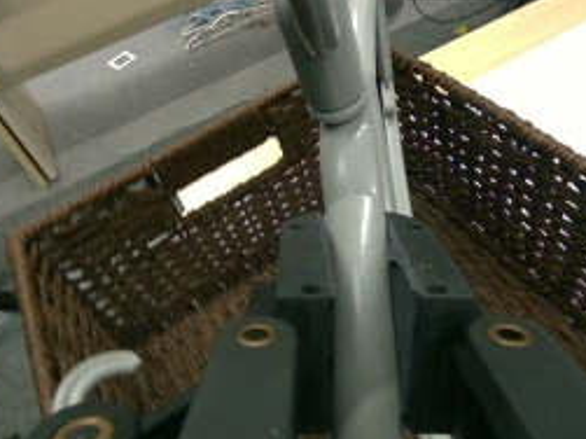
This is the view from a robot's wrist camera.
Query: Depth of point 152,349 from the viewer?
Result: 344mm
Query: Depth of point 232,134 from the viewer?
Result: 319mm
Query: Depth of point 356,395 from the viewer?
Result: 83mm
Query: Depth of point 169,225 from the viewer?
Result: 329mm
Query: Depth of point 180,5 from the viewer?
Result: 1526mm
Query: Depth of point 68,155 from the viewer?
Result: 1701mm
